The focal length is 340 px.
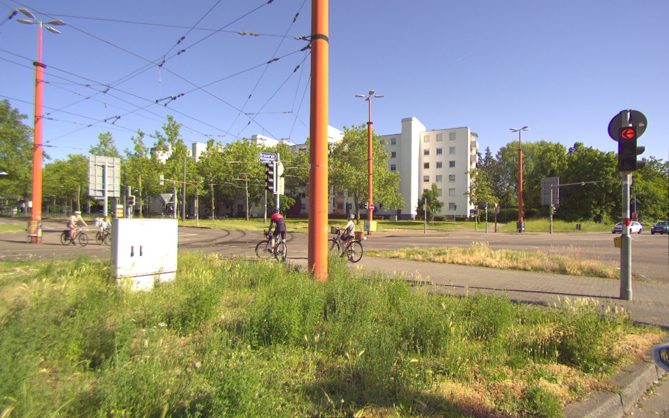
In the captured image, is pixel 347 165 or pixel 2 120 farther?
pixel 2 120

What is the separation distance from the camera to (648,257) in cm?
1249

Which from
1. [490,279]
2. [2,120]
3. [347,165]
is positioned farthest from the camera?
[2,120]

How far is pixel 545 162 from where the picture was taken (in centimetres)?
7526

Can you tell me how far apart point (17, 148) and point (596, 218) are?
100447mm

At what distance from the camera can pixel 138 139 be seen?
166ft

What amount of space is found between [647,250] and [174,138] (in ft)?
154

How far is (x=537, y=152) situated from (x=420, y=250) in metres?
79.3

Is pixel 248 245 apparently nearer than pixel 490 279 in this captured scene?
No

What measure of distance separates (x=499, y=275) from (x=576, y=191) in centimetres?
6056

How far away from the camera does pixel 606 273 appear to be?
29.7ft

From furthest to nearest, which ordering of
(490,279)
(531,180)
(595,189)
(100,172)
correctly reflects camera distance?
1. (531,180)
2. (595,189)
3. (100,172)
4. (490,279)

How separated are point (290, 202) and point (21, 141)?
1920 inches

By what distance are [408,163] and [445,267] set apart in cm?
6263

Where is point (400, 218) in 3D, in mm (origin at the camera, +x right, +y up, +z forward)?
(12043, -1226, 65383)

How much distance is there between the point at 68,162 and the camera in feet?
199

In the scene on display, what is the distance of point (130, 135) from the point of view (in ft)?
164

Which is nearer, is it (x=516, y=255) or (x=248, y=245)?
(x=516, y=255)

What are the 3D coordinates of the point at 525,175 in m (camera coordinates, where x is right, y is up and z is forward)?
(43.83, 8.07, 79.73)

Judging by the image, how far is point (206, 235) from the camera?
2645 cm

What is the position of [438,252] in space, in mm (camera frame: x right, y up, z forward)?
(3677, -1406, 12391)

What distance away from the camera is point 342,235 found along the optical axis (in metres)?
12.0

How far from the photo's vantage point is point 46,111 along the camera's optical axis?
63.0 feet
